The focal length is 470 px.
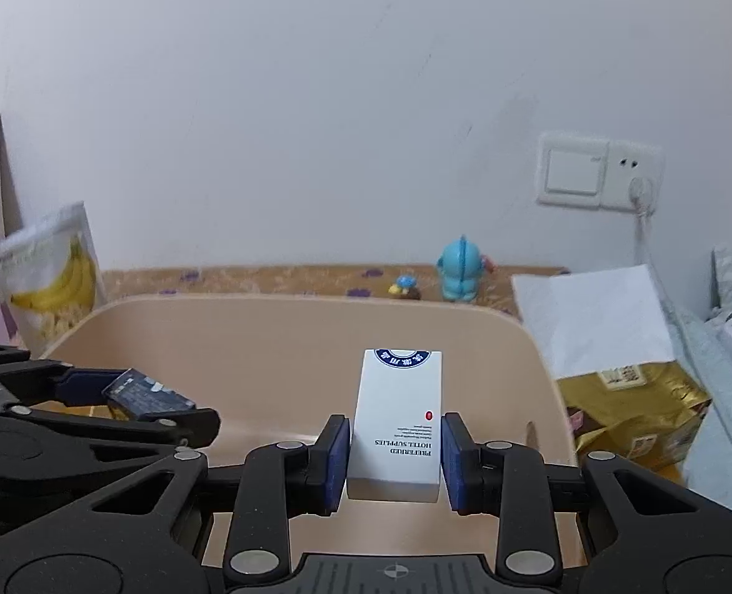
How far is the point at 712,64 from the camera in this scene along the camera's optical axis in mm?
425

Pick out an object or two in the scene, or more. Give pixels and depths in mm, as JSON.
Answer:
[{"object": "gold packet", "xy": [631, 411], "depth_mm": 258}, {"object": "dark box", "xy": [147, 393], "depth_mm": 211}]

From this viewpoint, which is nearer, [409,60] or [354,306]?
[354,306]

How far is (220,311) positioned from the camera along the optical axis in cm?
30.4

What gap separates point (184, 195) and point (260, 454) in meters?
0.566

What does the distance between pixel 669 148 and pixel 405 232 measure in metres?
0.373

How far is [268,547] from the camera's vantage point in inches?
2.39

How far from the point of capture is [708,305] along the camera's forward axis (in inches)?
23.36

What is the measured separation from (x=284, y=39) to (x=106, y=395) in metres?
0.445

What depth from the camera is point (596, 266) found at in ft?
1.923

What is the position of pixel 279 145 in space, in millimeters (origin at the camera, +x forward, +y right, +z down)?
(546, -107, -185)

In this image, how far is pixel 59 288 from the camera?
0.424 m

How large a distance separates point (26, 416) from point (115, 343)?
185mm

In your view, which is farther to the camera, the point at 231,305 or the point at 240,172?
the point at 240,172

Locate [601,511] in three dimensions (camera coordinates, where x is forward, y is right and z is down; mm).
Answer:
(68, 41, 37)

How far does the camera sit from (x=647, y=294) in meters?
0.317

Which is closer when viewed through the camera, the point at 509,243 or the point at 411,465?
the point at 411,465

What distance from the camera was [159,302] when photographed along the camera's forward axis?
306mm
